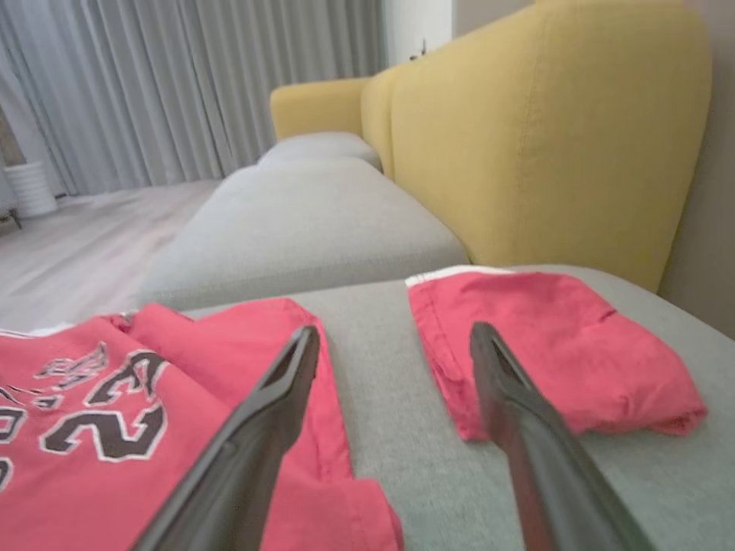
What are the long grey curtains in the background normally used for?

Covering a window and blocking light

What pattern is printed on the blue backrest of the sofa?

The sofa's backrest is plain yellow, not blue, and has no printed pattern.

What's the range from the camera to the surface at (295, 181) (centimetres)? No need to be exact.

107 centimetres

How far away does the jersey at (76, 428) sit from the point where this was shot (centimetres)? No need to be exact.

25 centimetres

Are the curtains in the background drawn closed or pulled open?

Drawn closed

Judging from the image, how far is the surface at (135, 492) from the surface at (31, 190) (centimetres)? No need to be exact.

335 centimetres

